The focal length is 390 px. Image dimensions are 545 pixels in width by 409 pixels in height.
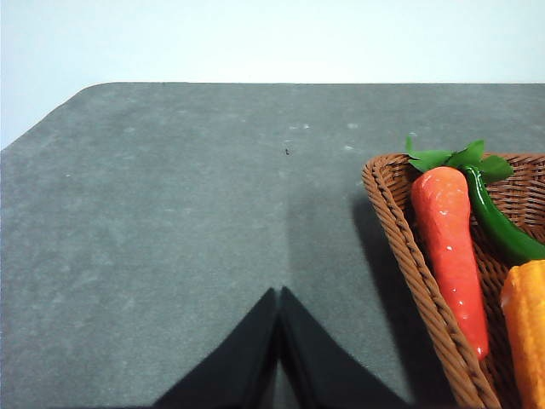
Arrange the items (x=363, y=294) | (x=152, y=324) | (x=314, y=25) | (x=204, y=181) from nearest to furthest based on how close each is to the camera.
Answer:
(x=152, y=324), (x=363, y=294), (x=204, y=181), (x=314, y=25)

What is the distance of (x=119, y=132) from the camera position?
0.52m

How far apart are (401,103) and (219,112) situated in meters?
0.29

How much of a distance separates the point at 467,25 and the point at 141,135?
22.56 inches

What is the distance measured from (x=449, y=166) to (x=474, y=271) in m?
0.10

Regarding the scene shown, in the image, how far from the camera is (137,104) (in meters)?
0.62

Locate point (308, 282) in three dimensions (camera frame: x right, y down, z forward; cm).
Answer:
(1.9, 5.9, 29.2)

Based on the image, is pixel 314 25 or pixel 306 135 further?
pixel 314 25

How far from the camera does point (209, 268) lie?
0.30 m

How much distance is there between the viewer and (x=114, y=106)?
0.60 m

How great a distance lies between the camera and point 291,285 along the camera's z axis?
0.948 ft

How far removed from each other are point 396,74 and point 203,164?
44.7cm

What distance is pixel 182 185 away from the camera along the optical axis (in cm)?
40.6

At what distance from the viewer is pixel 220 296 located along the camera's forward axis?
280 mm

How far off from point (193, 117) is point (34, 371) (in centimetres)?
40.8

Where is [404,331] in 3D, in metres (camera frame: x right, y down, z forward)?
(0.080, 0.084, 0.256)

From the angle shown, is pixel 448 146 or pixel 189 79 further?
pixel 189 79

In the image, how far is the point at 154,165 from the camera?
1.442 feet

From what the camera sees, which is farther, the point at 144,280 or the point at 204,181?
the point at 204,181

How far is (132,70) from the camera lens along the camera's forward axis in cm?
69.2

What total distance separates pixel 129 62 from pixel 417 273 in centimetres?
65.2

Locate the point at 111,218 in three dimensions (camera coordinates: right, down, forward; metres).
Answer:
(-0.157, 0.013, 0.355)

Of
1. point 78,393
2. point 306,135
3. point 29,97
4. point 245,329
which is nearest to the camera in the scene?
point 245,329
